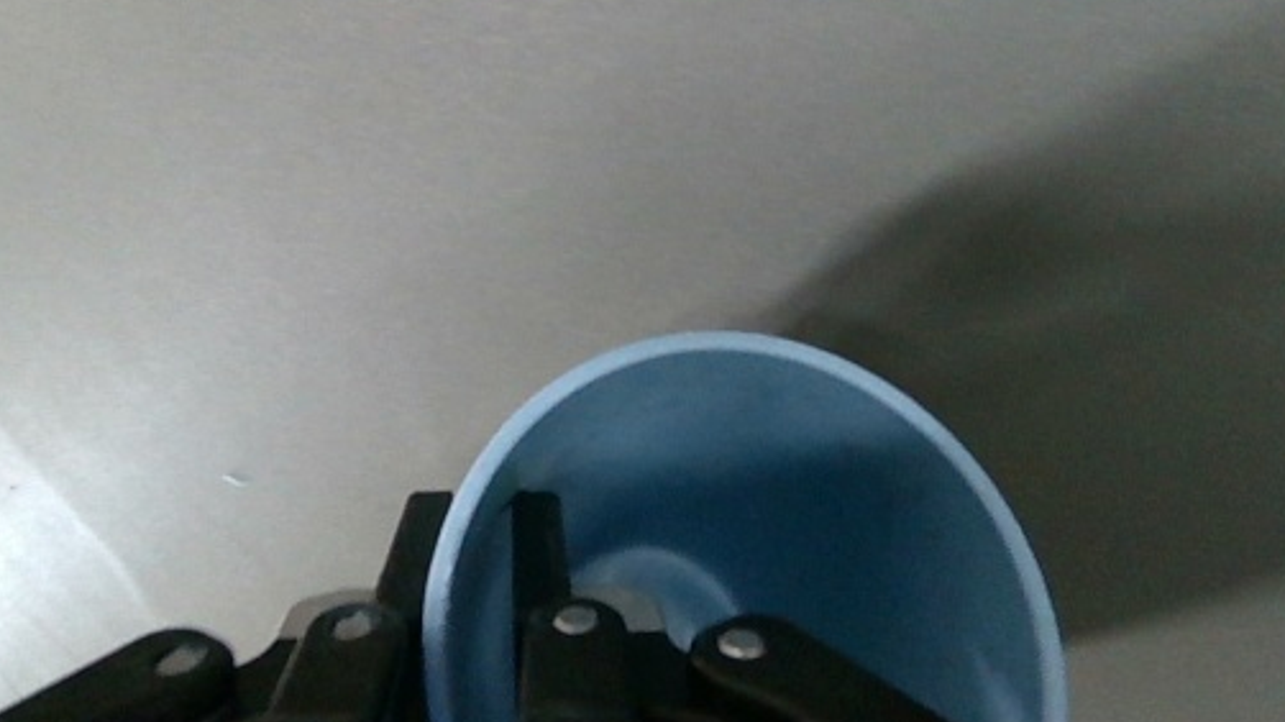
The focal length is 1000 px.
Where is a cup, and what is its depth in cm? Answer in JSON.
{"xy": [848, 515], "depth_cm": 16.4}
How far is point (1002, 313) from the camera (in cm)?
15.7
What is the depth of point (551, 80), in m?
0.18
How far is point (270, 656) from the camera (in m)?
0.12
